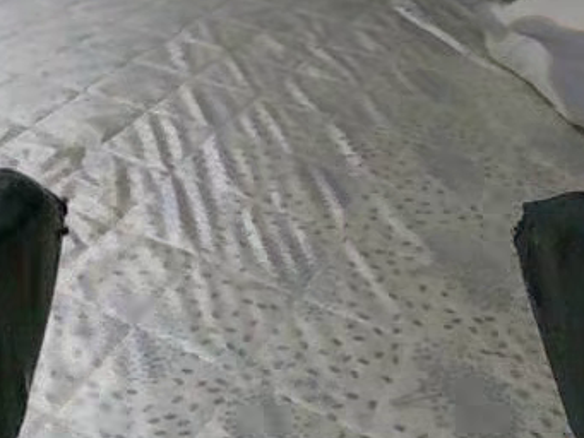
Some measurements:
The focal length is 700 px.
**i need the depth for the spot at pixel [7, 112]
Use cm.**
80.2

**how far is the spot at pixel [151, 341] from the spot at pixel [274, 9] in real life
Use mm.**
672

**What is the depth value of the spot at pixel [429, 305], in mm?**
620

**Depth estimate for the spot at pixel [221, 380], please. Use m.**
0.541

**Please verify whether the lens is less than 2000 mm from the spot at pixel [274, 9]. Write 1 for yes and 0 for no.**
1

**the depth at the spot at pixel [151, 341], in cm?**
56.3

